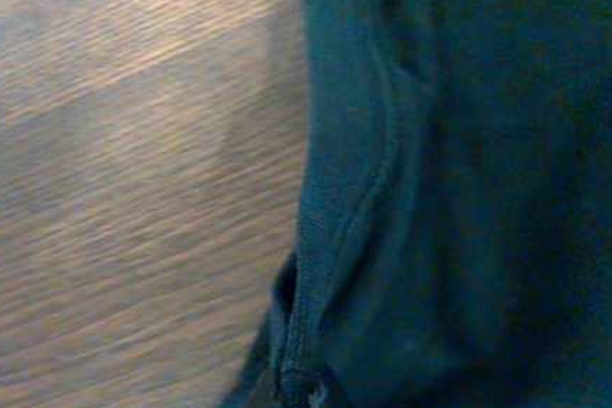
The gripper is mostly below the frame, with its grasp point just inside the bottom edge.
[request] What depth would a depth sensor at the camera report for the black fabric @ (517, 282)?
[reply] 4.8 inches.
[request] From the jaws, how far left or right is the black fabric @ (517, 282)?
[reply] Right by 2.3 inches.
